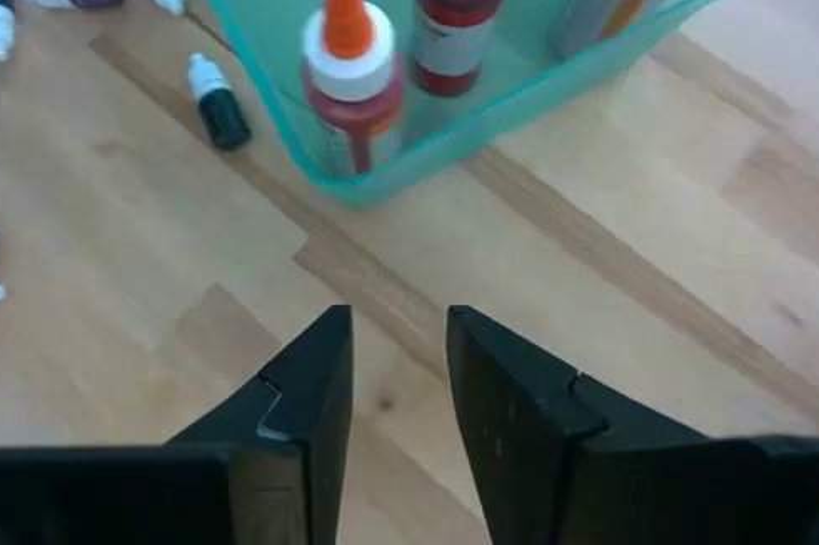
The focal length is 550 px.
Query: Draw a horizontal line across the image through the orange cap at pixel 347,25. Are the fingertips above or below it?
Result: The fingertips appear below the orange cap at pixel 347,25 in the image.
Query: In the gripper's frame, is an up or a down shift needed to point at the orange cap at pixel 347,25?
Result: It's up in the gripper's frame.
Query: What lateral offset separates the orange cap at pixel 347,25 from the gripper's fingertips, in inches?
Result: 0.5 inches to the left or so.
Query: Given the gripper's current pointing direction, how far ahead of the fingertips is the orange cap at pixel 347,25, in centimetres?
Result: Roughly 6.5 centimetres.
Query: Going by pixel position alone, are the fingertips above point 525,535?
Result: Yes.
